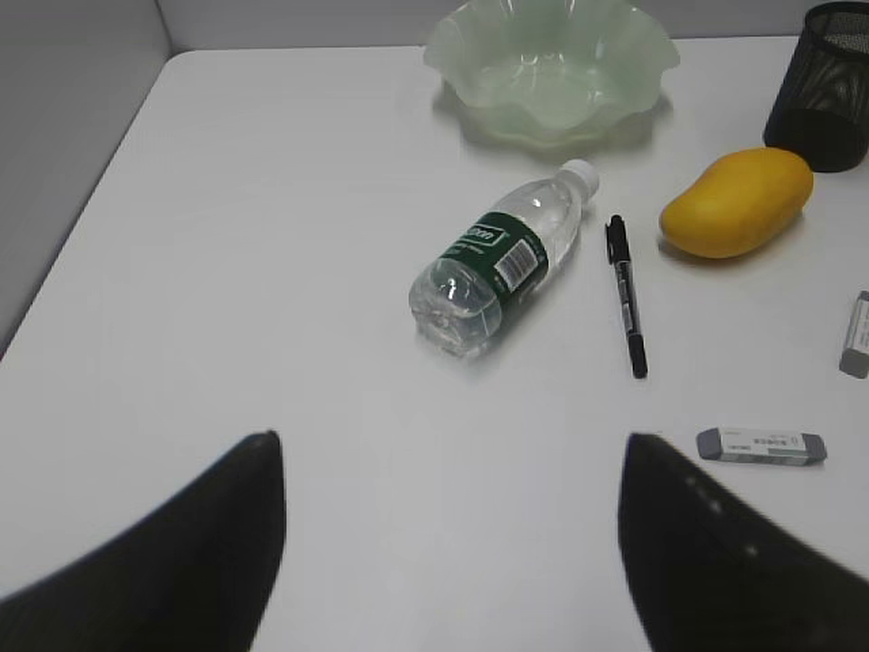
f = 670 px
(1) If a waterline drawn on the image rose steadily from its bottom edge, which of the eraser or the mango would it reach last? Format: JSON
Solution: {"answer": "the mango"}
(2) Is the mango closer to the image's left edge than to its right edge? Format: JSON
Solution: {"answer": "no"}
(3) If the image centre were the origin and the x-axis pointed right, would the mango's x value be negative or positive? Format: JSON
Solution: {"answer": "positive"}
(4) Where should a text box go to avoid covering the eraser, left or right? Format: JSON
Solution: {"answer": "left"}
(5) Counting pixel columns from the left edge, does the eraser come before the middle column? Format: JSON
Solution: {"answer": "no"}
